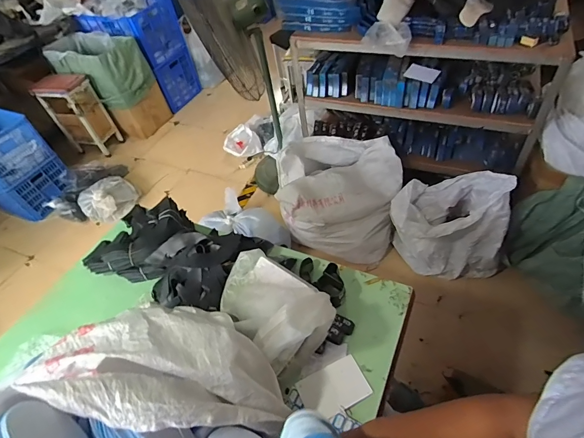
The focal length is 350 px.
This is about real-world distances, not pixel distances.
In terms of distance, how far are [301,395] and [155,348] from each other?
35.2cm

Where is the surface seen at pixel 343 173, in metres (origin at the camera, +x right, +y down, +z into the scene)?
(0.262, -0.229, 1.717)

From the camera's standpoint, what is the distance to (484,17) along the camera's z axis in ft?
4.101

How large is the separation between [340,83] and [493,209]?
0.895m

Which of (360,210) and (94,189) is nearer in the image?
(360,210)

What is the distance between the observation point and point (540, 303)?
60.27 inches

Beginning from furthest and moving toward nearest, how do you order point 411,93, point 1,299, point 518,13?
point 1,299, point 411,93, point 518,13

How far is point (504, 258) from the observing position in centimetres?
157.4

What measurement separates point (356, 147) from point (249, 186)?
934 millimetres

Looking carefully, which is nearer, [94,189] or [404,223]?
[404,223]

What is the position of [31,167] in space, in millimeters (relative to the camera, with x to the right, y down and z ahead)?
(-1707, -337, 2400)

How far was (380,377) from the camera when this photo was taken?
0.804m

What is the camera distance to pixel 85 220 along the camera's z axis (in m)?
2.417

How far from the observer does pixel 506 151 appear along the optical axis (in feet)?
4.987

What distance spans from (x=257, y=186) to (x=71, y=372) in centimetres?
183.2

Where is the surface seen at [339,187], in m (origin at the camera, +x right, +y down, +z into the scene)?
(0.240, -0.156, 1.701)

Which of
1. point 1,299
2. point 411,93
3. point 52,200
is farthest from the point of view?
point 52,200

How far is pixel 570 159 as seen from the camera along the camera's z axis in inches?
50.34

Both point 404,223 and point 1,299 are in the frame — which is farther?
point 1,299

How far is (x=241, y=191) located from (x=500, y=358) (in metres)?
1.780

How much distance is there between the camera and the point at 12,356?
97.5 centimetres

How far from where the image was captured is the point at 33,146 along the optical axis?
2398 millimetres

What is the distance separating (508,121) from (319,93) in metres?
0.845
